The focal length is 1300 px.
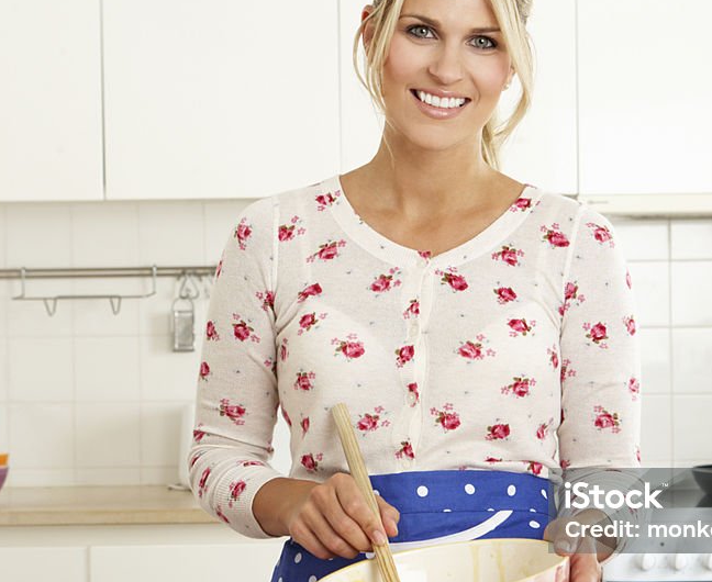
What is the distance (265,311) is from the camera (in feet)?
4.60

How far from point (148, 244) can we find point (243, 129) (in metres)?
0.48

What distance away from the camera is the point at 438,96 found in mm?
1354

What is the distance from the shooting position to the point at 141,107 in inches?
107

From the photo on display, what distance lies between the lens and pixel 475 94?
53.6 inches

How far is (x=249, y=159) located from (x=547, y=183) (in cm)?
62

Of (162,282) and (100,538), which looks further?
(162,282)

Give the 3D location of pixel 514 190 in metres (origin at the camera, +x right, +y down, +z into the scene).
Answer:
(0.18, -0.11, 1.46)

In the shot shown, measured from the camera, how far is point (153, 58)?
8.94 ft

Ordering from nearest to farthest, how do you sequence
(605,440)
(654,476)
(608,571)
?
1. (605,440)
2. (608,571)
3. (654,476)

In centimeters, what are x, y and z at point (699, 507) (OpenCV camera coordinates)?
(69, 43, 254)

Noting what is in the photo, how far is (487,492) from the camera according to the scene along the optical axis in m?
1.29

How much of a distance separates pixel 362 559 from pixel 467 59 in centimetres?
52

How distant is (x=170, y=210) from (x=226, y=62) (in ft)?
1.51

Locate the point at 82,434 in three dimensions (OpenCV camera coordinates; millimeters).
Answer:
(-634, 335, 3047)

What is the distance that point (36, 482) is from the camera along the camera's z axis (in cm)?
305

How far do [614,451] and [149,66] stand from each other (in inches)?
66.3

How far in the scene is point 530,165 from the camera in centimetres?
269

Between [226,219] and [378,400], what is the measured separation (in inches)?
68.2

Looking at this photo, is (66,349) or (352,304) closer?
(352,304)

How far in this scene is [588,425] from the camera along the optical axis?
134cm

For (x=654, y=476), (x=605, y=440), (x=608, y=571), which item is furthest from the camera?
(x=654, y=476)

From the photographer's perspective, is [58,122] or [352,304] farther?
[58,122]
